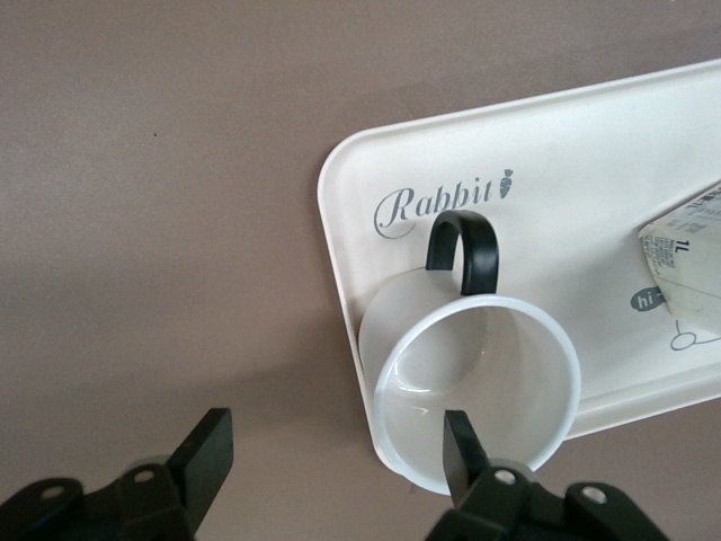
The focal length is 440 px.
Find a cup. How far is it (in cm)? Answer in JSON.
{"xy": [444, 344], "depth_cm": 27.6}
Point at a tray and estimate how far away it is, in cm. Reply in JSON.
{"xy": [569, 169], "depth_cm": 26.3}
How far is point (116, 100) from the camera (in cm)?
22.5
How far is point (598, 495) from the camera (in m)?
0.10
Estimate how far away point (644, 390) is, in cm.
30.4
